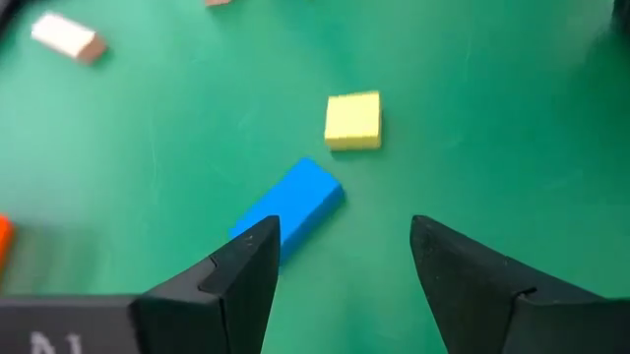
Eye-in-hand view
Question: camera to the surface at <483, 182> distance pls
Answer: 6.3 inches

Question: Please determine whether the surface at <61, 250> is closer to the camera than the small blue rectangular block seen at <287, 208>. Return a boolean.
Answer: false

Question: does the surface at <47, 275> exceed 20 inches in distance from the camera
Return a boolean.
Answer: false

